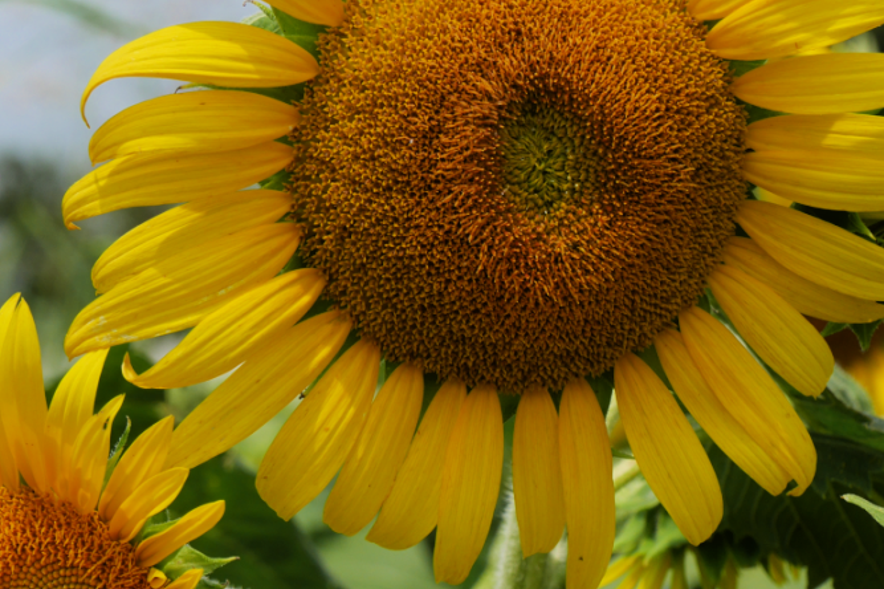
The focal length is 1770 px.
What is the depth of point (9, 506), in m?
0.439
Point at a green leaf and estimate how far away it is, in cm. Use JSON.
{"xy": [855, 531], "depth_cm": 53.1}
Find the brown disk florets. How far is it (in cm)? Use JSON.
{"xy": [514, 161], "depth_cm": 46.3}
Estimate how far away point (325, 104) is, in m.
0.456
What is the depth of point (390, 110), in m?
0.451
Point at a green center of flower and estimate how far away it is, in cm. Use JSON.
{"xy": [545, 159], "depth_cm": 46.4}
